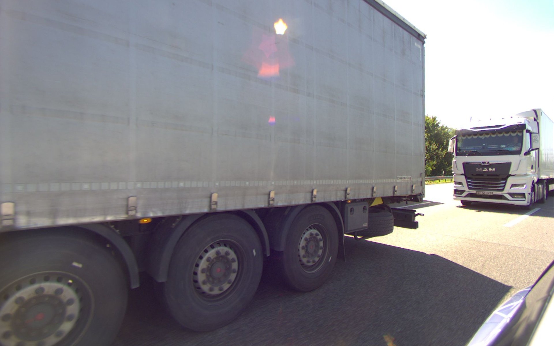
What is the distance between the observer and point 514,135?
12.3 metres

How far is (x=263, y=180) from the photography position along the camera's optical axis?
108 inches

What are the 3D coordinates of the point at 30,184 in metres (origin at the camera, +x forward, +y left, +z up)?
(1.68, 1.42, -0.08)

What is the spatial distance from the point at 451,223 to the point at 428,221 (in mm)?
551

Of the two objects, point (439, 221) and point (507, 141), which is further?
point (507, 141)

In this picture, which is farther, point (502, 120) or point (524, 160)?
point (502, 120)

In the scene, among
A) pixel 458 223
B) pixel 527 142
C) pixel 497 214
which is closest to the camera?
pixel 458 223

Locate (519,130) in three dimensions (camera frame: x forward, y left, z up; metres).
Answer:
(10.73, -9.21, 1.41)

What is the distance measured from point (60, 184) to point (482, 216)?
11.0 metres

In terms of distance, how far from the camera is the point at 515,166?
34.8 feet

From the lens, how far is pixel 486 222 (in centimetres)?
800

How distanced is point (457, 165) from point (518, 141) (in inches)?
88.1

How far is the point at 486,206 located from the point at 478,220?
403cm

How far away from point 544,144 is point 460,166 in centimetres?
374

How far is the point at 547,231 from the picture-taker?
697cm

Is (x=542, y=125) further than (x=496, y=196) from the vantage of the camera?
Yes

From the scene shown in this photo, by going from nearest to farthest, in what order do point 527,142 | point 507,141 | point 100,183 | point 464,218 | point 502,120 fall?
point 100,183, point 464,218, point 527,142, point 502,120, point 507,141

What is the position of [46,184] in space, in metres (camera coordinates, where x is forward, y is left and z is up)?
(1.71, 1.35, -0.09)

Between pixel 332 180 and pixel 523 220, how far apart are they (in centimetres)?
834

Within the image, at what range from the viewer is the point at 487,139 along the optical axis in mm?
13059

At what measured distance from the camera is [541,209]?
35.7 feet

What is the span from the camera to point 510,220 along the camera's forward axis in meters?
8.39

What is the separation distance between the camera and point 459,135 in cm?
1213
